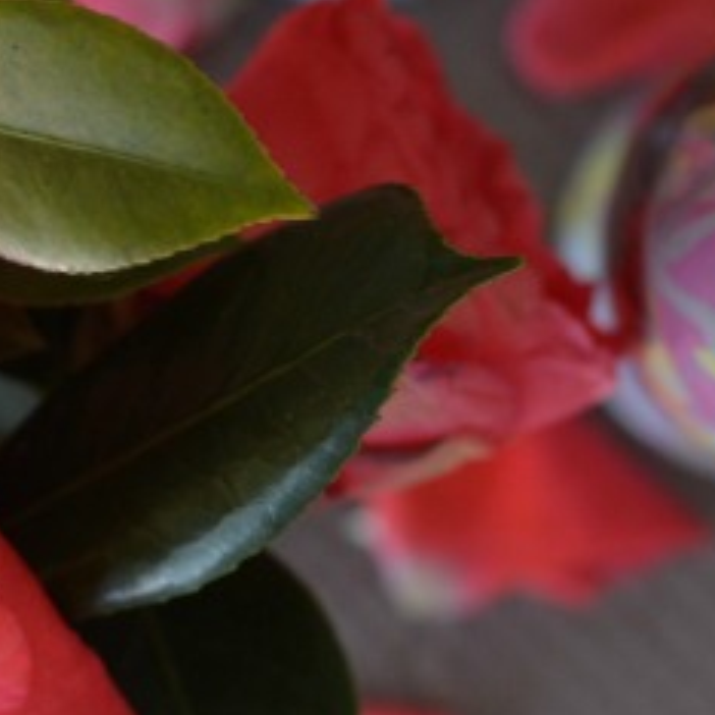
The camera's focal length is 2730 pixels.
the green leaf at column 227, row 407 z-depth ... 0.296 m
